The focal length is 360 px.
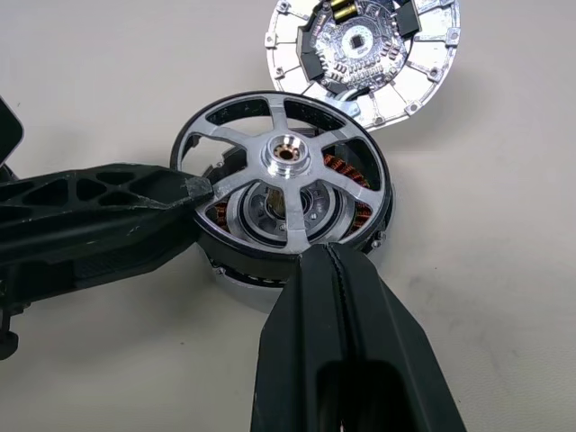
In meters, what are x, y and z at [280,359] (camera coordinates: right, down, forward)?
(0.000, 0.024, 0.060)

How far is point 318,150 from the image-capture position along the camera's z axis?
137 millimetres

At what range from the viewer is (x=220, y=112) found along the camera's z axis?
0.468ft

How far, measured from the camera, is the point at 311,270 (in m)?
0.076

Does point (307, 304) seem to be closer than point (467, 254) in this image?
Yes

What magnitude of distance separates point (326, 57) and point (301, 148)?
7.2cm

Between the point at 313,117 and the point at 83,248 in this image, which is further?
the point at 313,117

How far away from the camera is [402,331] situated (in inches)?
2.52

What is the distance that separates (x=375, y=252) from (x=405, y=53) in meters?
0.095

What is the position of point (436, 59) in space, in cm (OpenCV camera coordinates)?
(7.0, -7.1, 16.1)

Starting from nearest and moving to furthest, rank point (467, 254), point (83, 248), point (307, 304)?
point (307, 304) → point (83, 248) → point (467, 254)

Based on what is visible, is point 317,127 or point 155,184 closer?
point 155,184

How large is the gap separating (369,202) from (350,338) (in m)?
0.075

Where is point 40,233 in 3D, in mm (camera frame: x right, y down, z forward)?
(-66, 5, 96)

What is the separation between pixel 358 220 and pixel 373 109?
68 mm

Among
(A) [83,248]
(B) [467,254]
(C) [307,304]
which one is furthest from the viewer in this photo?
(B) [467,254]

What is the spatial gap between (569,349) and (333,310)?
0.386 ft

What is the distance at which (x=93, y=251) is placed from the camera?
10.2cm

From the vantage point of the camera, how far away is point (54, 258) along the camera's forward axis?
99 mm

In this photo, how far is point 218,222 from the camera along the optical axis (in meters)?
0.130

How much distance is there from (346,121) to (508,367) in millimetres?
115

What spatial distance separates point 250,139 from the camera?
131mm

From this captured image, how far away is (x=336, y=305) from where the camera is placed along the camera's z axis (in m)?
0.068
